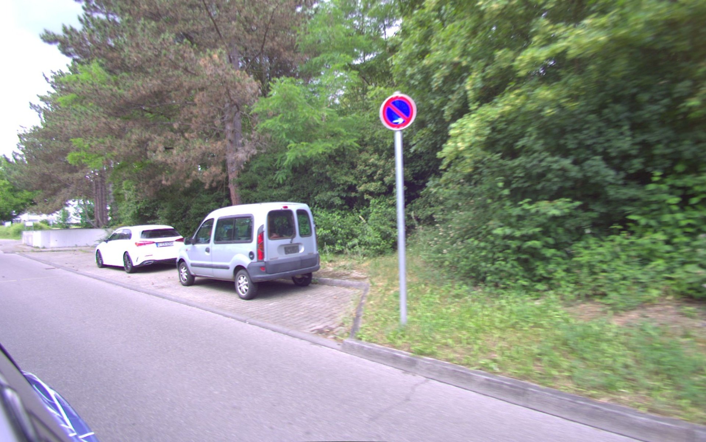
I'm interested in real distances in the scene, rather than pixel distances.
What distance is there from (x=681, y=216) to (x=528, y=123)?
6.53ft

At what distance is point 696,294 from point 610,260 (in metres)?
0.77

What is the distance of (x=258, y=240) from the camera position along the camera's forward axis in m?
6.67

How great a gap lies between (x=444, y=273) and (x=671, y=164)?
3.48 m

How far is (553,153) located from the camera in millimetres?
4767

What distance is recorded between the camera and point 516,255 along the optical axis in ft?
16.5

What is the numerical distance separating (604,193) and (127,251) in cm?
1193

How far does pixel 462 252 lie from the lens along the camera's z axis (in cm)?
669

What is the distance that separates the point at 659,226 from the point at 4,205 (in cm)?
7299

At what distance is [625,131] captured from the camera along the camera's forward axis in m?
4.08

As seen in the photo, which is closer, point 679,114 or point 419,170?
point 679,114

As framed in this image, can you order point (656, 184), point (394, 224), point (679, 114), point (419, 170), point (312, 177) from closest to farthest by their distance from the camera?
point (679, 114)
point (656, 184)
point (394, 224)
point (419, 170)
point (312, 177)

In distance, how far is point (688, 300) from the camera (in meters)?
3.65

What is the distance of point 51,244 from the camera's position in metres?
23.6

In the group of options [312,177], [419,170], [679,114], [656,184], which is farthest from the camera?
[312,177]

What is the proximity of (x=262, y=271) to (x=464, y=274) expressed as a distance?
11.9ft

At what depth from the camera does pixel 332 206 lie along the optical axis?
38.2 ft

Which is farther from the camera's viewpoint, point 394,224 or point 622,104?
point 394,224

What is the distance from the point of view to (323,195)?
449 inches

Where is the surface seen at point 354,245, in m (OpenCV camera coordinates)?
(0.23, 0.80, 11.80)

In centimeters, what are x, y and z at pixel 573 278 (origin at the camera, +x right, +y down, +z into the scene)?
(270, 69, 439)

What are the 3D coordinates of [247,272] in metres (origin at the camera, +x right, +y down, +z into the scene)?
(-1.90, 0.96, 6.96)

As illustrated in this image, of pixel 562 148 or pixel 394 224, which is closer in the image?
pixel 562 148
